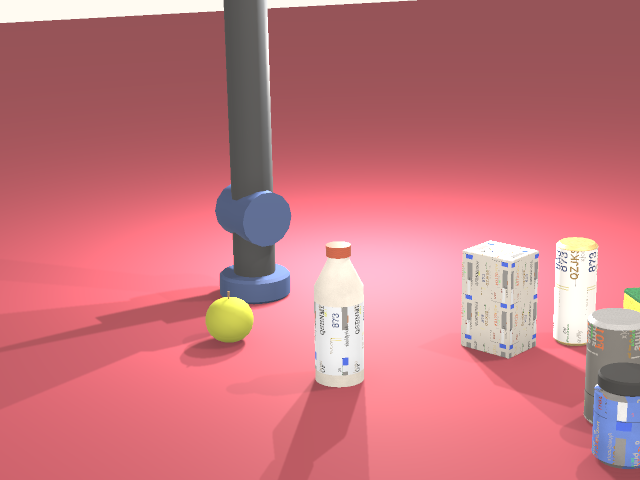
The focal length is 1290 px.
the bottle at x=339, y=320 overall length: 0.17 m.
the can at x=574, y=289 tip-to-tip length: 0.14 m.
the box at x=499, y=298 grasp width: 0.09 m.
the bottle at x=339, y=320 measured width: 0.06 m.
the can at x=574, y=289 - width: 0.05 m.
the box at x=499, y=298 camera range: 1.62 m.
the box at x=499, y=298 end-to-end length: 0.14 m.
